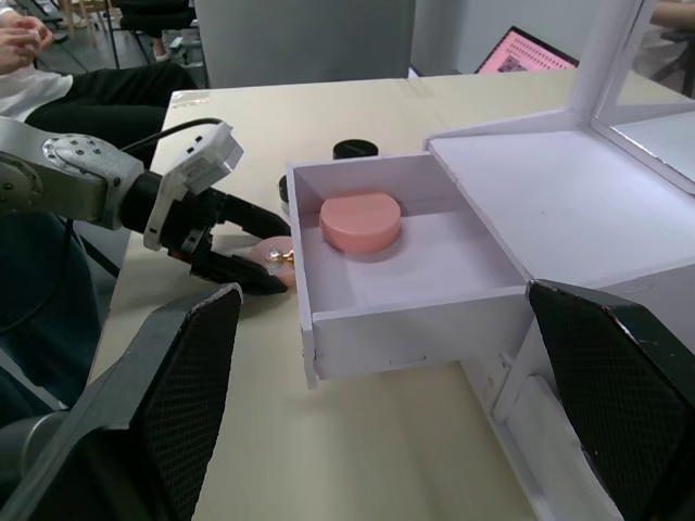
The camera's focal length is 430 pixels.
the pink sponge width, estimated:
5.0 centimetres.
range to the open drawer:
24.8 centimetres.
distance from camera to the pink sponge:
27.1 centimetres.
